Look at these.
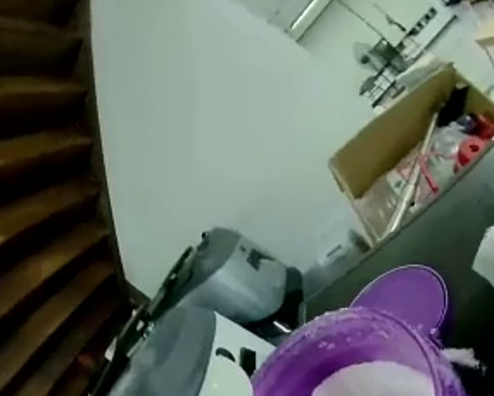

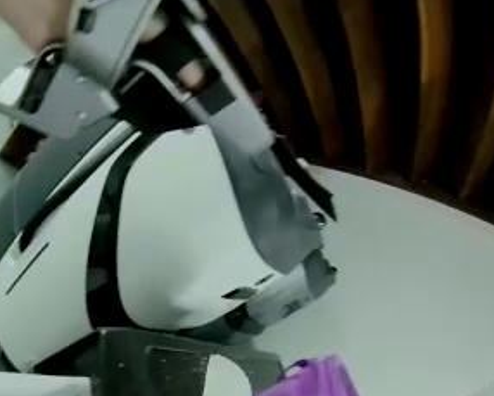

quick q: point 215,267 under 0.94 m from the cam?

yes

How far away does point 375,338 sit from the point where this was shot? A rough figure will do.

1.2 m

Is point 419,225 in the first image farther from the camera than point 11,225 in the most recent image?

no

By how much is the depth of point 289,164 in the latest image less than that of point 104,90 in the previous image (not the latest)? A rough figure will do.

0.7 m

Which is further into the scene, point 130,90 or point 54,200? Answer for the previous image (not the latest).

point 130,90

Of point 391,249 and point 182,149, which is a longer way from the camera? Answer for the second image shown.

point 391,249

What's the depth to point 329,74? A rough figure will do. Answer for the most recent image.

1.4 m

